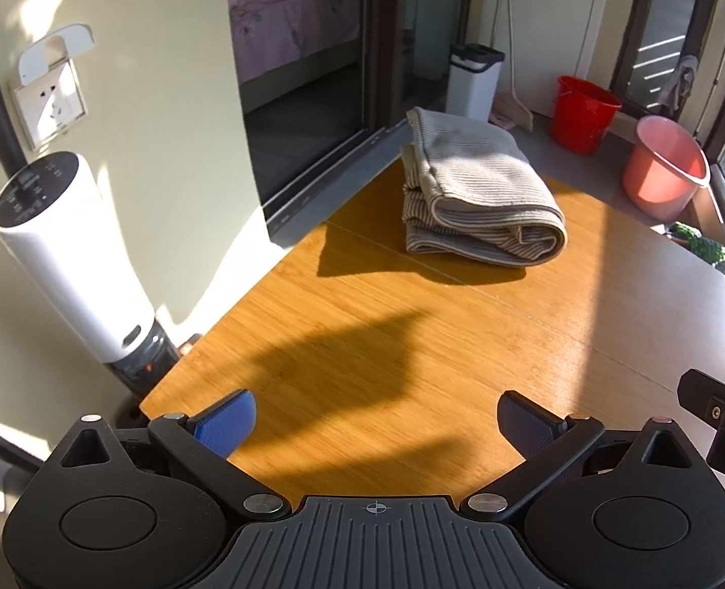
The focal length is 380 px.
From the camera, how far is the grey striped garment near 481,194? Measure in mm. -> 336 mm
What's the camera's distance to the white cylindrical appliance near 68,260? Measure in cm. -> 24.9 cm
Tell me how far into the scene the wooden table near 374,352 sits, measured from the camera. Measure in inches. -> 12.1 in
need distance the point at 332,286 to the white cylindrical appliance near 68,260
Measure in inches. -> 9.6 in
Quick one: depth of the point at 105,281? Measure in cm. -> 30.5 cm
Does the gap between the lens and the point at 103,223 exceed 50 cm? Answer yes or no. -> no
